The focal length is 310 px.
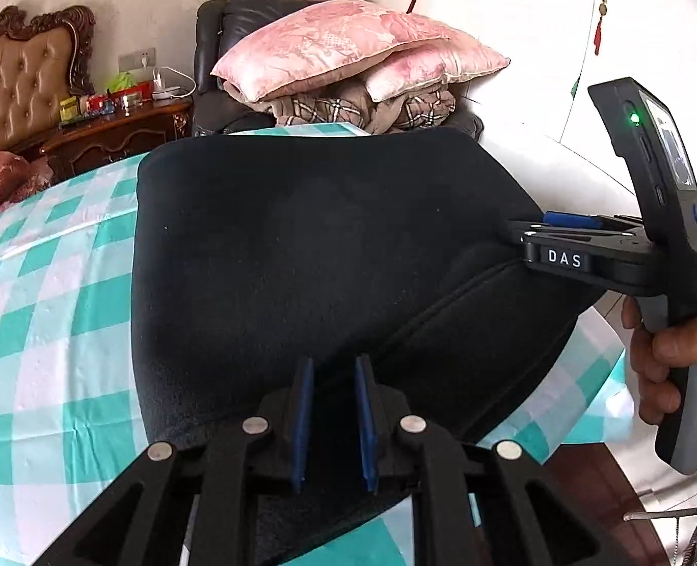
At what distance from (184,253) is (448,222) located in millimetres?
156

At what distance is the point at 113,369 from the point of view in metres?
0.15

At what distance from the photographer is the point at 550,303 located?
0.489ft

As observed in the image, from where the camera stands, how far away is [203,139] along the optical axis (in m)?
0.21

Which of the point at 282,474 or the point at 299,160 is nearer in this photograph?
the point at 282,474

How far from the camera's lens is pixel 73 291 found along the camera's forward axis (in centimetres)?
19.3

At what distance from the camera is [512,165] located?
0.89 metres

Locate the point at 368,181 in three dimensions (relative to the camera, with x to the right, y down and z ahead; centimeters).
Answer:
(1.4, -6.9, 20.8)

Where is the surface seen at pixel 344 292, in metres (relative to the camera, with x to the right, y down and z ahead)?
(-0.002, 0.005, 0.148)

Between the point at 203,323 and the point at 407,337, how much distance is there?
9.3 cm

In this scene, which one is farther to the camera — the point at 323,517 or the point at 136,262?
the point at 136,262

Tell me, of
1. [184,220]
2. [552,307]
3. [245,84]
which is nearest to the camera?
[552,307]

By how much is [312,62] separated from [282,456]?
2.494 ft

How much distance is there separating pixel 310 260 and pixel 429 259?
63 millimetres

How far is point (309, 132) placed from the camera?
49.7 cm

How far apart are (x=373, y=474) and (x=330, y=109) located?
0.81m

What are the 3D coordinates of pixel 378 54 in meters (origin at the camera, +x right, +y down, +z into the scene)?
(0.080, -0.569, 0.630)

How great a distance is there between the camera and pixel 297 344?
0.13m

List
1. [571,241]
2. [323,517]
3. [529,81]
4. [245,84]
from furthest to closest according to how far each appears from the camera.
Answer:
[529,81], [245,84], [571,241], [323,517]

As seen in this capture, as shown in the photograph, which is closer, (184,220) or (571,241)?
(571,241)

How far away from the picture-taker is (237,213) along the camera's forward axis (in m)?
0.18

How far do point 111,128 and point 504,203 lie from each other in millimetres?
1119

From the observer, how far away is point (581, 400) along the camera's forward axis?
0.17 m
